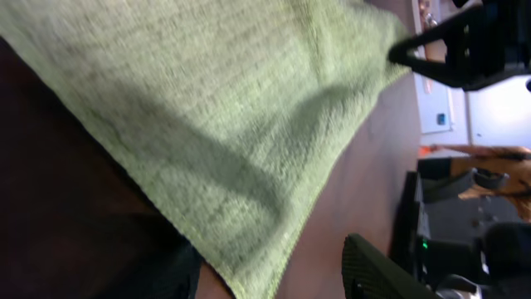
How far sideways, vertically and forward or back is the green cloth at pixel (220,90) from the tool tip? Use a full sentence. The end effector reaches the green cloth with its fingertips after moving 0.019m left, 0.045m up and 0.042m forward.
